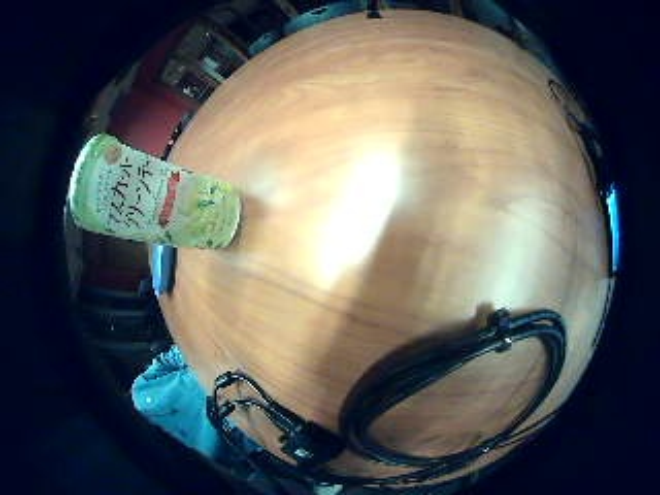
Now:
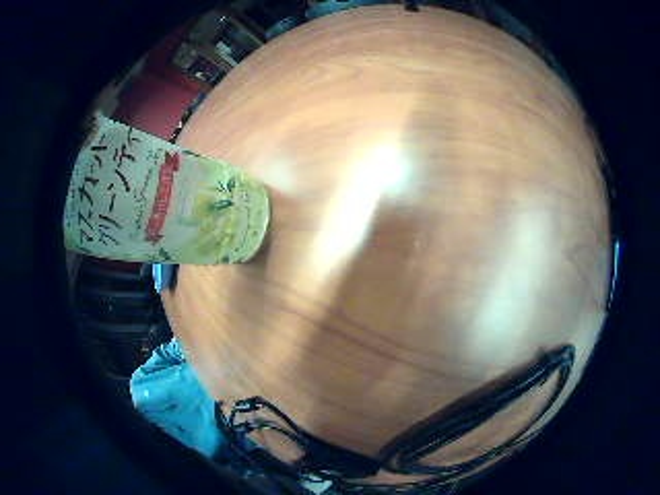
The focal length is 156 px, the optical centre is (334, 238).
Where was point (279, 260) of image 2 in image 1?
[246, 241]
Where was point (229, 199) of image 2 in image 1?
[211, 199]
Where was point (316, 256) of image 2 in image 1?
[267, 233]
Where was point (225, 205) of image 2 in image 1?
[209, 203]
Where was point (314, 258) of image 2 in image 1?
[266, 235]
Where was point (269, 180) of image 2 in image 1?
[241, 187]
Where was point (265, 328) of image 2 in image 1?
[237, 296]
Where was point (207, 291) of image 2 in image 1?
[199, 281]
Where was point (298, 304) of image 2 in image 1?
[257, 269]
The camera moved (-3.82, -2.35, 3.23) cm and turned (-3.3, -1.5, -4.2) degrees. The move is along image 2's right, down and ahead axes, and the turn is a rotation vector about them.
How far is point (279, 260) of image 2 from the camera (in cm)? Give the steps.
In image 1: (246, 241)
Lens distortion: too large to triangulate
Estimated depth ≈ 9.2 cm
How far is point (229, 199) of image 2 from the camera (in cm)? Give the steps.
In image 1: (211, 199)
Lens distortion: too large to triangulate
Estimated depth ≈ 7.1 cm
